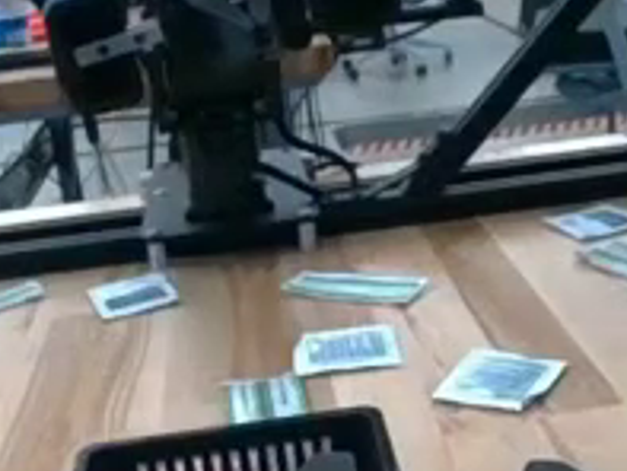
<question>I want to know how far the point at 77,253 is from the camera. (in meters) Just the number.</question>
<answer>0.753</answer>
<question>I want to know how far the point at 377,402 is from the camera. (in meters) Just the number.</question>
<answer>0.506</answer>
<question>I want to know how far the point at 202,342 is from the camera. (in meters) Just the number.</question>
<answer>0.601</answer>
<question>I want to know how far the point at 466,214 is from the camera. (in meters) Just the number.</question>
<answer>0.761</answer>
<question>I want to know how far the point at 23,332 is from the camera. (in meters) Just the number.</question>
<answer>0.650</answer>
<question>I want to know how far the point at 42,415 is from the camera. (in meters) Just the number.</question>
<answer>0.535</answer>
